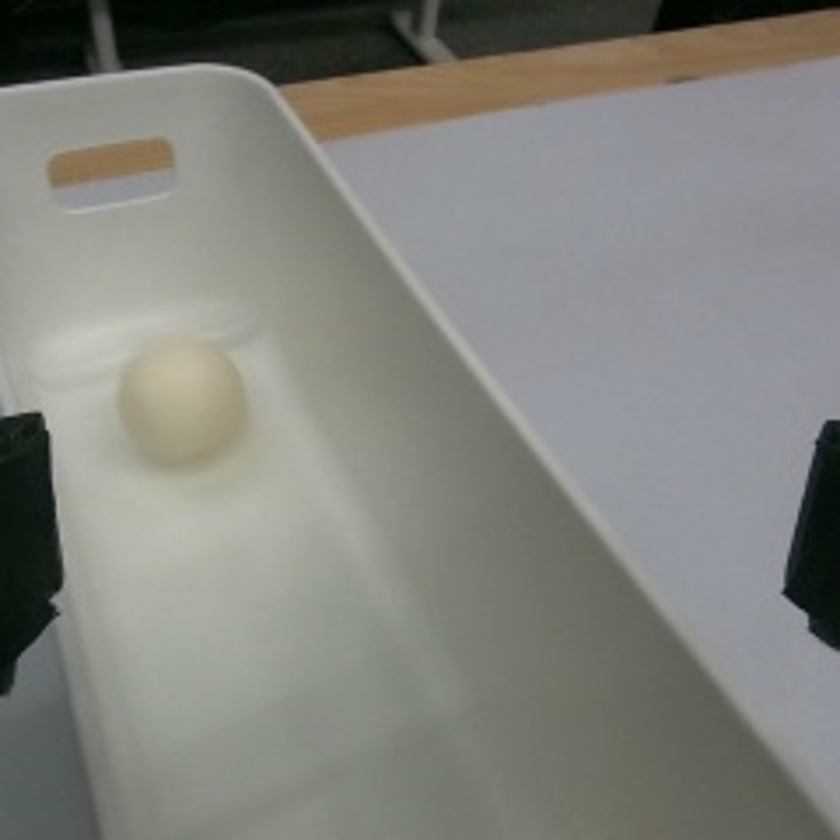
how far between the white plastic bin located at (376, 656) and the small cream ball located at (180, 397)
Measure in centimetres. Roughly is fine. Spell it out. Ten centimetres.
From this photo, how wide is the small cream ball, in centimetres? Roughly is fine. Spell it out. Four centimetres.
